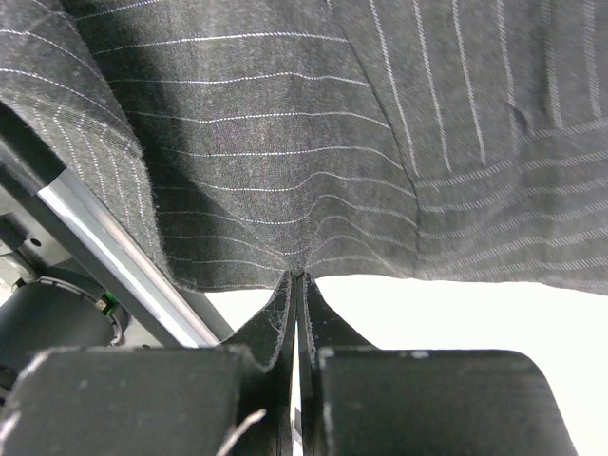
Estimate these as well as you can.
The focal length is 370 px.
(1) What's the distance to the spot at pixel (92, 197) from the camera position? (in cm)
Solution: 20.3 cm
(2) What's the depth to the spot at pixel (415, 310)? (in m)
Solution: 0.206 m
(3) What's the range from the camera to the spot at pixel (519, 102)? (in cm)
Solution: 13.0 cm
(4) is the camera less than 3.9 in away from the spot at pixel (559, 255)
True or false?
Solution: false
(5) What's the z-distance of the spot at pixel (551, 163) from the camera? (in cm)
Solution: 13.6 cm
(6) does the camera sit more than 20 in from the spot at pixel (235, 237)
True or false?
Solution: false
